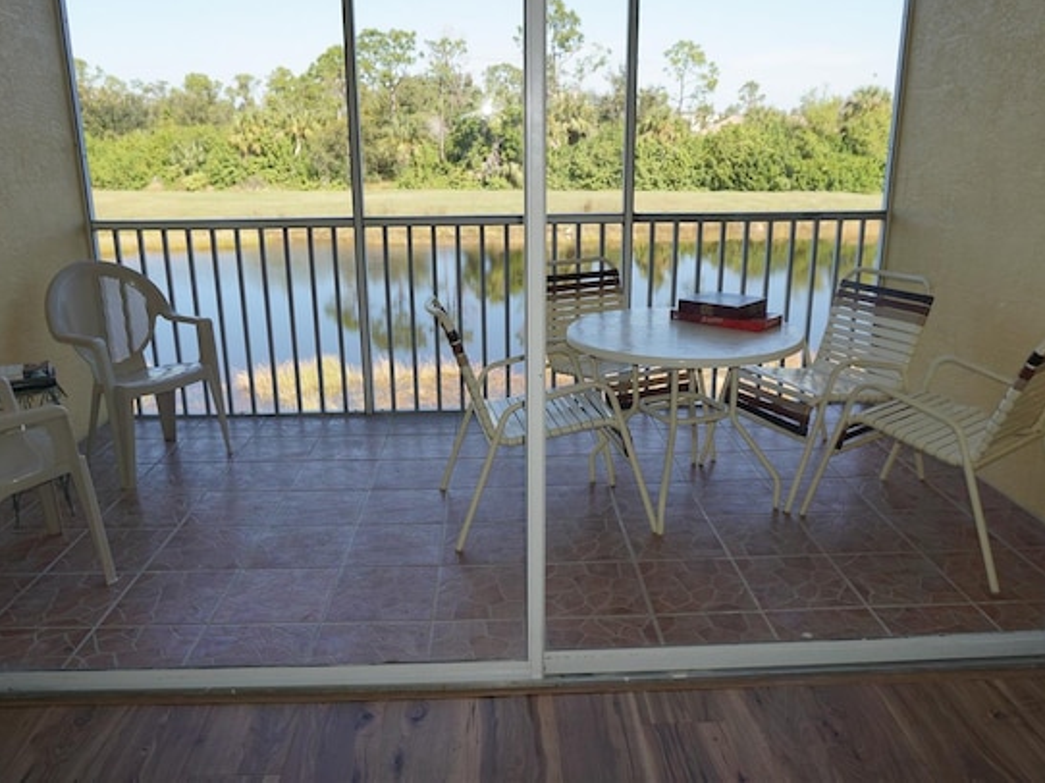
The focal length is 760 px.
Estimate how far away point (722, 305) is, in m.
2.847
